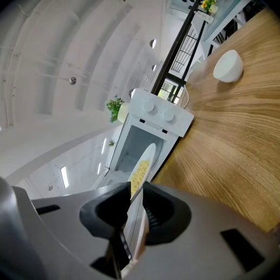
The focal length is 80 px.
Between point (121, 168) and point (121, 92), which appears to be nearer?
point (121, 168)

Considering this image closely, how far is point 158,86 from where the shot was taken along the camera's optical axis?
0.716m

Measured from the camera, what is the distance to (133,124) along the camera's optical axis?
1.135 ft

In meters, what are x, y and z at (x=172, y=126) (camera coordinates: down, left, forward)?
(-0.050, -0.119, 0.296)

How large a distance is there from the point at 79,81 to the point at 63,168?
9.842ft

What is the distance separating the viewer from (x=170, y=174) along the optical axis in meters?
0.302

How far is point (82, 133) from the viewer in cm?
171.1

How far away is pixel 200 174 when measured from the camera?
164mm

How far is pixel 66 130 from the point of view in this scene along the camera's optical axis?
1523 mm

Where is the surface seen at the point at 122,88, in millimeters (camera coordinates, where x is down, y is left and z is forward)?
(-3070, 1038, 4384)

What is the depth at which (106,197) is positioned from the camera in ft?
0.205

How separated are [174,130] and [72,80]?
7.577 feet

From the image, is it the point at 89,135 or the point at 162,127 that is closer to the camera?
the point at 162,127

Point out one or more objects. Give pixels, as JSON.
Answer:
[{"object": "plate", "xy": [150, 153]}]

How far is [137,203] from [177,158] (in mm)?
278

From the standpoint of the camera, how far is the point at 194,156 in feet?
0.699

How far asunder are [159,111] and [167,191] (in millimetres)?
262

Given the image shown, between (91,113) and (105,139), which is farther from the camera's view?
(105,139)
